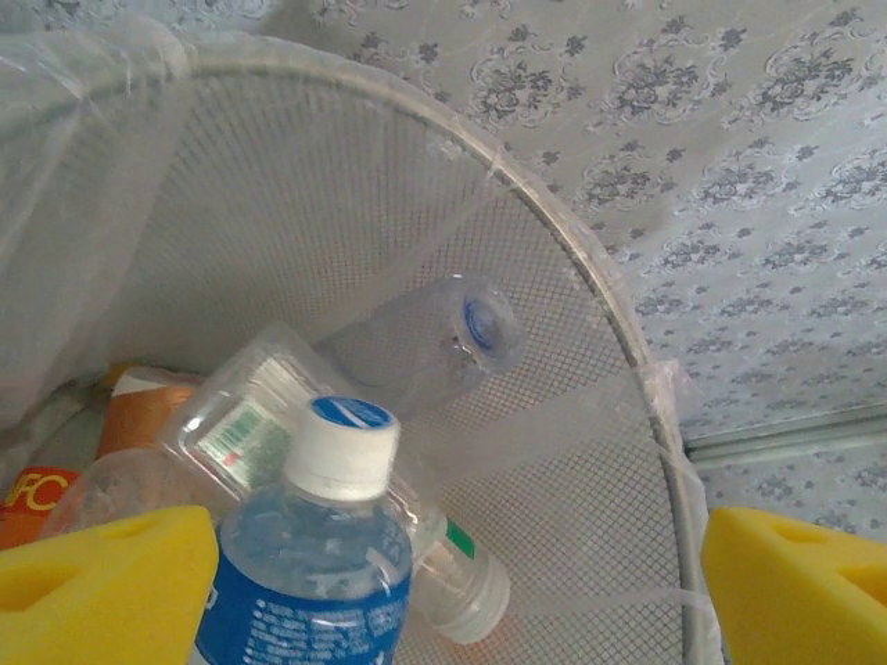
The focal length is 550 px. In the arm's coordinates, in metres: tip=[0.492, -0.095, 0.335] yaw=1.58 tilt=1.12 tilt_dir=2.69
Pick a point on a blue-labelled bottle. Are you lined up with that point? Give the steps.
Blue-labelled bottle: at (315, 561)
Spot straight below the gripper: (259, 566)
Gap right in the picture ≈ 0.013 m
Gap up in the picture ≈ 0.002 m
Picture right, in the arm's axes = (cos(yaw), sin(yaw)) = (cos(1.58), sin(1.58)) = (-0.009, 1.000)
Picture up, in the arm's axes = (-sin(yaw), cos(yaw)) = (-1.000, -0.009)
Move = gap right · picture right + gap up · picture up = 0.013 · (-0.009, 1.000) + 0.002 · (-1.000, -0.009) = (-0.002, 0.013) m
Goal = tip + move = (0.492, -0.095) + (-0.002, 0.013) = (0.490, -0.082) m
Length of the move = √((-0.002)² + 0.013²) = 0.013 m
Lined up (within 0.02 m)? 0.013 < 0.02, so yes
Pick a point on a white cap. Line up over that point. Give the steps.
White cap: at (343, 450)
Spot straight below the gripper: (259, 566)
Gap right in the picture ≈ 0.012 m
Gap up in the picture ≈ 0.031 m
Picture right, in the arm's axes = (cos(yaw), sin(yaw)) = (cos(1.58), sin(1.58)) = (-0.009, 1.000)
Picture up, in the arm's axes = (-sin(yaw), cos(yaw)) = (-1.000, -0.009)
Move = gap right · picture right + gap up · picture up = 0.012 · (-0.009, 1.000) + 0.031 · (-1.000, -0.009) = (-0.031, 0.012) m
Goal = tip + move = (0.492, -0.095) + (-0.031, 0.012) = (0.461, -0.083) m
Length of the move = √((-0.031)² + 0.012²) = 0.033 m
Lined up before moving (within 0.02 m)? 0.033 ≥ 0.02, so no
